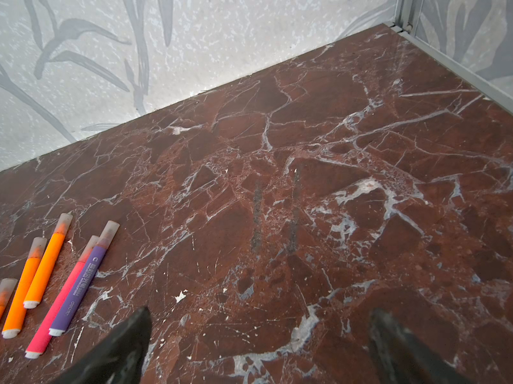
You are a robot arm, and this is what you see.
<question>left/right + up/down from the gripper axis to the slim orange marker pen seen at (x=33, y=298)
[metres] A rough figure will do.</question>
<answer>left 0.29 metres; down 0.15 metres</answer>
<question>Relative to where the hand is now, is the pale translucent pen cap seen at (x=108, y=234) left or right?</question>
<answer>left</answer>
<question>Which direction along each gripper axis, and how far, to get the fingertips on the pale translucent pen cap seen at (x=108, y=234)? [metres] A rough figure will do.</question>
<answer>left 0.21 metres; down 0.10 metres; forward 0.19 metres</answer>
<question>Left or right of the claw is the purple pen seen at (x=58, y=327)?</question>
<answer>left</answer>
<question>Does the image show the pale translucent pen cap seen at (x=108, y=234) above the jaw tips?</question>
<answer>yes</answer>
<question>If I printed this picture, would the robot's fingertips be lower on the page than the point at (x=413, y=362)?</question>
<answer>no</answer>
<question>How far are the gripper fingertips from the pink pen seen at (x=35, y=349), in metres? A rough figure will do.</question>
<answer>~0.30 metres</answer>
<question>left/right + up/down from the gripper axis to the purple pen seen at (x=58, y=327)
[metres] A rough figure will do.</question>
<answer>left 0.22 metres; down 0.15 metres</answer>
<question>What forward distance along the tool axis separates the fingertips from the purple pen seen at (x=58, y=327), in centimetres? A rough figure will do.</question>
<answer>~10 centimetres</answer>
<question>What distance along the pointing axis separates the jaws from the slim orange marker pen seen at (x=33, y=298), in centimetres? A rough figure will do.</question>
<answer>~13 centimetres</answer>
